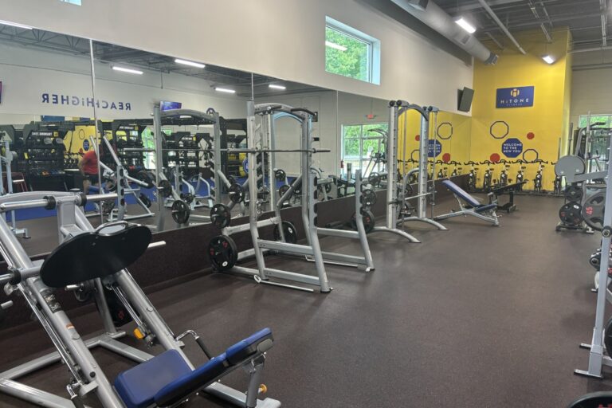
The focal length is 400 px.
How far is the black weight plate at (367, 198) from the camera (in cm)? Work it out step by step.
Endpoints: (368, 188), (368, 206)
Real size ≈ 28.4 cm
Size in the image = 206 − 188 = 18 px
Depth = focal length × real size ÷ size in the image = 400 × 28.4 ÷ 18 = 631.1 cm
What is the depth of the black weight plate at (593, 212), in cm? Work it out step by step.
Endpoints: (600, 189), (597, 231)
Real size ≈ 30.4 cm
Size in the image = √((600 − 597)² + (231 − 189)²) = 42 px
Depth = focal length × real size ÷ size in the image = 400 × 30.4 ÷ 42 = 289.5 cm
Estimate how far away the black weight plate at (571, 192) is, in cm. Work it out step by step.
Endpoints: (563, 192), (582, 192)
Real size ≈ 31.5 cm
Size in the image = 582 − 563 = 19 px
Depth = focal length × real size ÷ size in the image = 400 × 31.5 ÷ 19 = 663.2 cm
